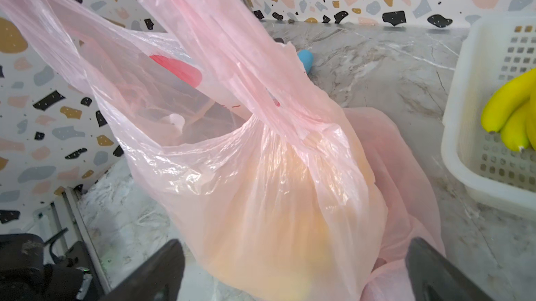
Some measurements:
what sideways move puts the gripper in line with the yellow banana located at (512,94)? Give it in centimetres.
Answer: The side-to-side move that centers the gripper on the yellow banana located at (512,94) is 28.3 centimetres to the right.
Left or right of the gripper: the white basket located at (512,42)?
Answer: Aligning the TCP with the white basket located at (512,42) requires a shift to the right.
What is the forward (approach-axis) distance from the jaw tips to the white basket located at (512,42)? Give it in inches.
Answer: Along where the gripper points, the separation between its tips and the white basket located at (512,42) is 10.9 inches.
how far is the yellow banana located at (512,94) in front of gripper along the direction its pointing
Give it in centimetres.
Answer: In the gripper's forward direction, the gap from the tips to the yellow banana located at (512,94) measures 22.5 centimetres.
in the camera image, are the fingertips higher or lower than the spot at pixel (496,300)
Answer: In the camera image, the fingertips appear higher than the spot at pixel (496,300).
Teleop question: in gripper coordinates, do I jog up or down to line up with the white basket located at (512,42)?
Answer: For pointing at the white basket located at (512,42), the required vertical shift in the gripper frame is up.
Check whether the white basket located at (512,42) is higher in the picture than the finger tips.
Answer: Yes.
